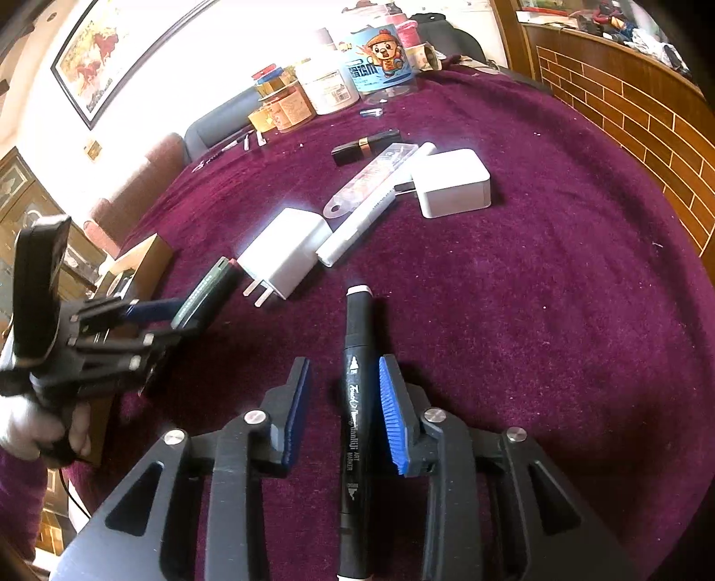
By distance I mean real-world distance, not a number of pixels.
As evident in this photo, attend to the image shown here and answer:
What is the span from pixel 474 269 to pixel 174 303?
0.24m

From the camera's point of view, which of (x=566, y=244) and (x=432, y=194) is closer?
(x=566, y=244)

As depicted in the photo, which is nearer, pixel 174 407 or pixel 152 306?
pixel 174 407

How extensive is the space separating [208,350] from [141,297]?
16.6 cm

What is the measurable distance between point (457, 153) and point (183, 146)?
202.9cm

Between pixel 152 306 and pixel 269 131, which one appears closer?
pixel 152 306

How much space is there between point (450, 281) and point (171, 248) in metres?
0.37

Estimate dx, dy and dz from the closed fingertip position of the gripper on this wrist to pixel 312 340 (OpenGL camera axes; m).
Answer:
(-0.019, 0.009, -0.026)

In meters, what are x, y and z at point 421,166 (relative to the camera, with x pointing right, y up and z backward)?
(0.054, 0.089, -0.174)

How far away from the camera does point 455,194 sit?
0.509 feet

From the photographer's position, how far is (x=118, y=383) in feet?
0.38

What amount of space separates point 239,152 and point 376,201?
45.0 centimetres

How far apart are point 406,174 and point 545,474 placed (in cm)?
20.3

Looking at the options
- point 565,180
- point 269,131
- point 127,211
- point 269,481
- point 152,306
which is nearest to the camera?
point 269,481

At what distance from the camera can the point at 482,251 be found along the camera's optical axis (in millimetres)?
142

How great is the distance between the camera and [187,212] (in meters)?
0.40

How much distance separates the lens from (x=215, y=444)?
6.7 cm

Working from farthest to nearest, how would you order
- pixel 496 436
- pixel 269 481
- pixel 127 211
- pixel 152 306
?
pixel 127 211 > pixel 152 306 > pixel 269 481 > pixel 496 436

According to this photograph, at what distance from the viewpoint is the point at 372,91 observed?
13.44 inches

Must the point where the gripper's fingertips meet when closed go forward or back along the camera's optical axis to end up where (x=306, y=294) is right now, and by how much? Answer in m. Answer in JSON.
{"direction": "forward", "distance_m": 0.049}

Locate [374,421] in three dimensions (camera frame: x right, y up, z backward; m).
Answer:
(0.013, -0.054, -0.106)

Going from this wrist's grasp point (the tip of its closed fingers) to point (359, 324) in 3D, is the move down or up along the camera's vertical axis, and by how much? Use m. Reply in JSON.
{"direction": "up", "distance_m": 0.021}

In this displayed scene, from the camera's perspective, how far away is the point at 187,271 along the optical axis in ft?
0.90

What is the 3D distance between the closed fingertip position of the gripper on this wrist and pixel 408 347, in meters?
0.03

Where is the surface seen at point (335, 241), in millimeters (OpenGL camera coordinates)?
(-5, 33, -177)

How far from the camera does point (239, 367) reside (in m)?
0.17

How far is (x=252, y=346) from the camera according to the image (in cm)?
17.2
